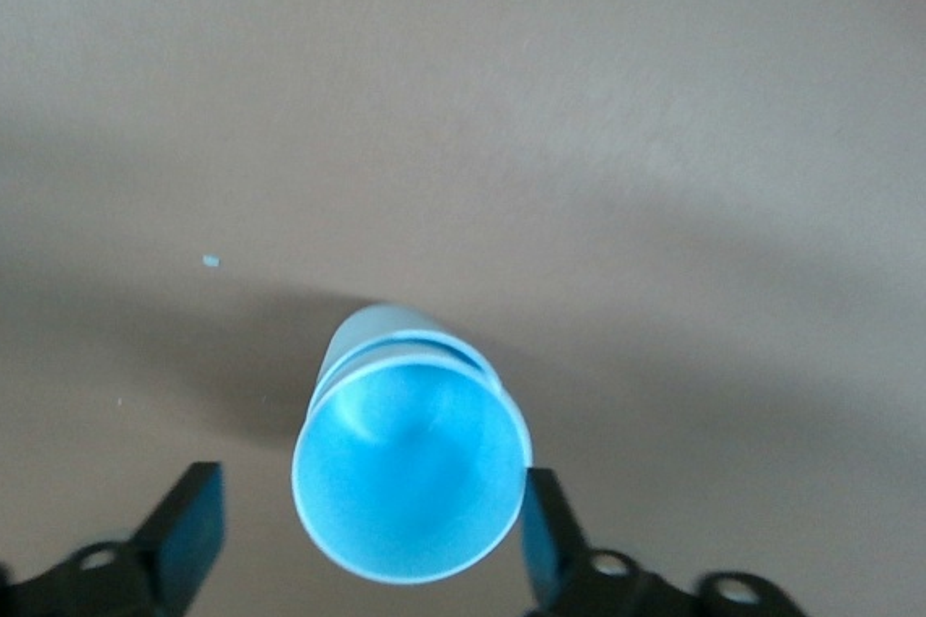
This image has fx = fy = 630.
Relative to my fingers, the blue cup is on my right.
Along the tool axis, the blue cup sits beyond the tool tip by 121 mm.
